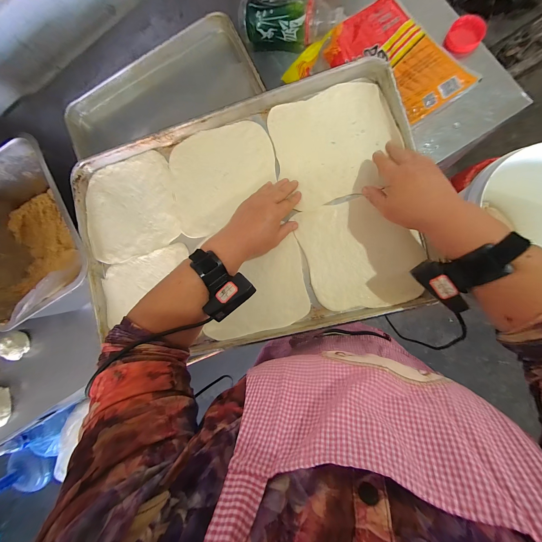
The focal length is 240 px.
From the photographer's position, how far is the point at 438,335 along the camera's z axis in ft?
3.86

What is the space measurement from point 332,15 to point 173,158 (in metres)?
0.44

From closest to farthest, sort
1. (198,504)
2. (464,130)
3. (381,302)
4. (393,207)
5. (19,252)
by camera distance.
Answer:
1. (198,504)
2. (393,207)
3. (381,302)
4. (464,130)
5. (19,252)

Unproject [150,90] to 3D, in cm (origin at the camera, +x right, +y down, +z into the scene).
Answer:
(-26.7, -40.1, 52.2)

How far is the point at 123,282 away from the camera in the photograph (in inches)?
17.86

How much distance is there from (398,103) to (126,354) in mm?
520

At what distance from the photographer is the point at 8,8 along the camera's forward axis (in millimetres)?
557

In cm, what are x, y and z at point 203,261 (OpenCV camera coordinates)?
(-9.3, -1.3, 32.3)

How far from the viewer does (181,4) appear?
2.002ft

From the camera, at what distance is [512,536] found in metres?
0.14

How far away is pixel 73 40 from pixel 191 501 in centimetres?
108.1

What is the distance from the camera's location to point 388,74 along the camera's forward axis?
1.219ft

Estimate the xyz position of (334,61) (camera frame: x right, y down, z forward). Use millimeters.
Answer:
(132, -435, 488)

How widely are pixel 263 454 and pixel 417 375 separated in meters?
0.18

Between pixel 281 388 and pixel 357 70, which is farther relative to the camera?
pixel 357 70

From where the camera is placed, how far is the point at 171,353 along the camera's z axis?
293mm

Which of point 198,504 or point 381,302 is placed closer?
point 198,504

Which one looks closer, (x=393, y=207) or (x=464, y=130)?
(x=393, y=207)

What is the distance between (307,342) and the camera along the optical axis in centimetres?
43.0

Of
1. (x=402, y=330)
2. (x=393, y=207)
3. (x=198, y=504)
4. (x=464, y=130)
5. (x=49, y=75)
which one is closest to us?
(x=198, y=504)

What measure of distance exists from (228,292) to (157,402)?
0.14m

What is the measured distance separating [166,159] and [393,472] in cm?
53.5

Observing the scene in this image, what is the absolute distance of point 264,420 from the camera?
22.0 centimetres
